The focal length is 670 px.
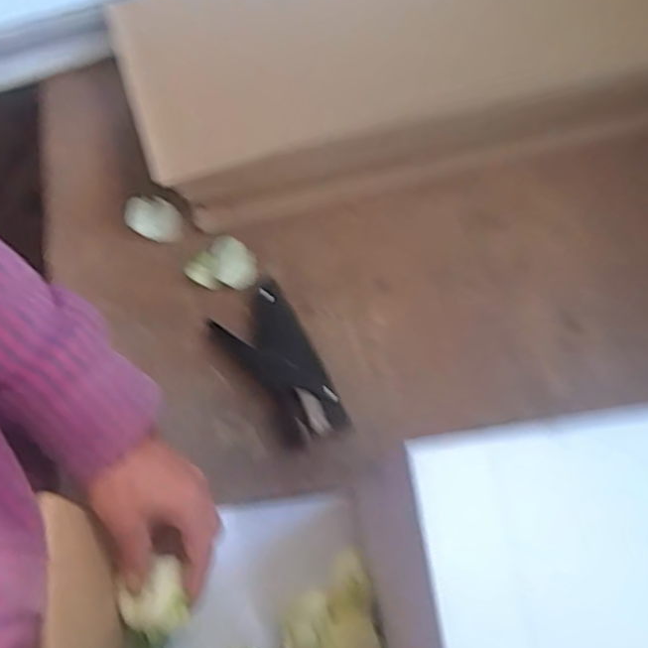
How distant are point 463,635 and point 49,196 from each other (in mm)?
555

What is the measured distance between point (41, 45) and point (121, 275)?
0.847ft

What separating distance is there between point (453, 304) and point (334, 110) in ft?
0.687

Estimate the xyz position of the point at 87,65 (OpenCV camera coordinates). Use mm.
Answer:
(-238, -258, 672)

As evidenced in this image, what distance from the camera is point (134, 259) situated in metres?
0.626

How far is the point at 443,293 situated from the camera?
0.625 meters

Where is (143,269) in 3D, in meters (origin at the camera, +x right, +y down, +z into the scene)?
(-0.171, -0.051, 0.622)

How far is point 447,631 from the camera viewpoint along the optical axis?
0.993 ft

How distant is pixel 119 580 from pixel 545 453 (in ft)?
1.040

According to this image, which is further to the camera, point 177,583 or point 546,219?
point 546,219

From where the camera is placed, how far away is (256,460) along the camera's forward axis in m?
0.557

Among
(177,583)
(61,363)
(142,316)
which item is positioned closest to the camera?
(61,363)

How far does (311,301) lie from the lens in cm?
61.5

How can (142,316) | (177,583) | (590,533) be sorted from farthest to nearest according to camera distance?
(142,316) > (177,583) > (590,533)

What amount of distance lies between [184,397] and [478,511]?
1.090 feet

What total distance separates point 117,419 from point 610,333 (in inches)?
16.77

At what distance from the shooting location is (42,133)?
67.7 centimetres

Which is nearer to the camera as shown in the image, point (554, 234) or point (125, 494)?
point (125, 494)

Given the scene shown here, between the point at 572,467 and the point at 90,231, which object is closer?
the point at 572,467

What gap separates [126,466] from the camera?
0.433 m

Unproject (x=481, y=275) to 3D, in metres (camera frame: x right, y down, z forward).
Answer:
(0.143, -0.043, 0.626)

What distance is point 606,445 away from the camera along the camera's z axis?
31.4cm

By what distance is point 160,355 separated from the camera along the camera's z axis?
0.596 metres
